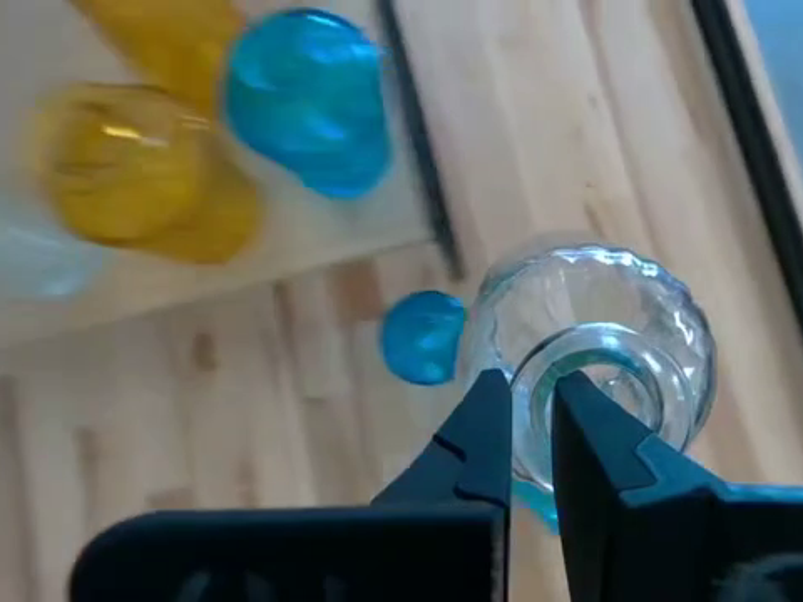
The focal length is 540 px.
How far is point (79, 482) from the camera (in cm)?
42.7
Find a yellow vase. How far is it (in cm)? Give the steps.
Location: (149, 189)
Opposite edges: (37, 146), (258, 193)
Size in pixels = √((258 - 37)² + (193 - 146)²) = 226 px
Physical size ≈ 9.8 cm
Distance from the camera = focal length × physical size / size in pixels = 540 × 9.8 / 226 = 23.4 cm
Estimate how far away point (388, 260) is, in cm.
44.7
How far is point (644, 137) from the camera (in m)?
0.458
